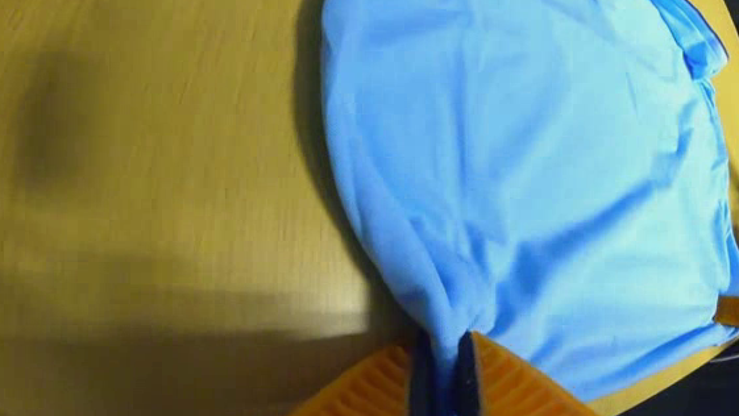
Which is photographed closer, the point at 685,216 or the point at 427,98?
the point at 427,98

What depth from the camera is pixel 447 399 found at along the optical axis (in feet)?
0.41

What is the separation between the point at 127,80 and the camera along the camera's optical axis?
0.367 feet

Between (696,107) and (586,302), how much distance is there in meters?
0.25

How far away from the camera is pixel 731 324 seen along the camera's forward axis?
23.3 centimetres

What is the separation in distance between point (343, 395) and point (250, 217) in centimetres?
6.5

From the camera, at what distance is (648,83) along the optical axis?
9.36 inches

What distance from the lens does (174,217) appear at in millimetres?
117

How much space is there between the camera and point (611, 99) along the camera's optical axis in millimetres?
212

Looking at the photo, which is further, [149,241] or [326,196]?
[326,196]

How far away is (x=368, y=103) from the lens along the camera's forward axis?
0.477 ft

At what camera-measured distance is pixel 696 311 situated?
0.745 feet

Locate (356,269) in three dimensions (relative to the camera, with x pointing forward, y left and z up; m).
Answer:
(0.141, 0.005, -0.024)

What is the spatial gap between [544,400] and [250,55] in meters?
0.15

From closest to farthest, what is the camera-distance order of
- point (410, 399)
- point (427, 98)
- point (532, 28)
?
1. point (410, 399)
2. point (427, 98)
3. point (532, 28)

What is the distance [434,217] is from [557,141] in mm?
84

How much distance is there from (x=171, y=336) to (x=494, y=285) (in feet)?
0.40

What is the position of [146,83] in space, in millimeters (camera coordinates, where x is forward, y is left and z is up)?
(115, 73, 41)

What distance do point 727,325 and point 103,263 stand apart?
1.311 feet

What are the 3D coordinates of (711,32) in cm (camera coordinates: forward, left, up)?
(25.6, -31.5, 17.8)

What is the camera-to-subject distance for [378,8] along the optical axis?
0.494 ft

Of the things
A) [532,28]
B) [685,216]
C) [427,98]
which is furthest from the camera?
[685,216]
